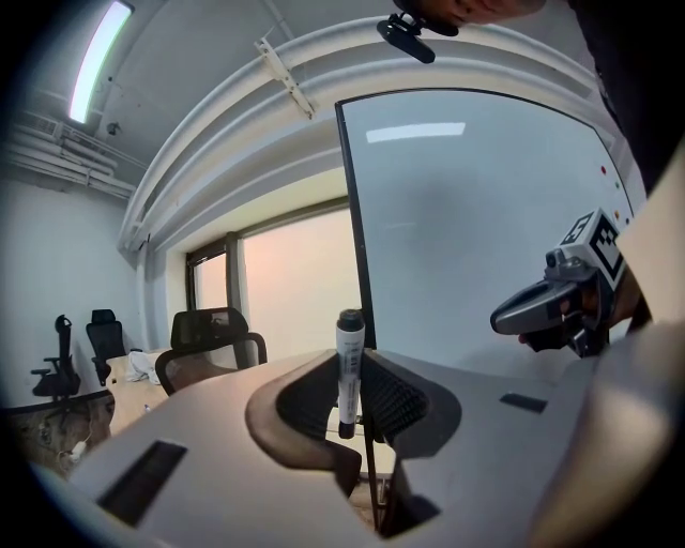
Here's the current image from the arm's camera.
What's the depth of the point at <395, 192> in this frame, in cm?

about 29.5 centimetres

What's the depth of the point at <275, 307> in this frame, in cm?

about 116.7 centimetres

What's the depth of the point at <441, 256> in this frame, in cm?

about 27.0 centimetres

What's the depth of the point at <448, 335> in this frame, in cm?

about 25.7 centimetres

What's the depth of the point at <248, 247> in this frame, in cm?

about 127.7 centimetres

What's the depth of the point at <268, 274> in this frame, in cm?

about 120.6 centimetres

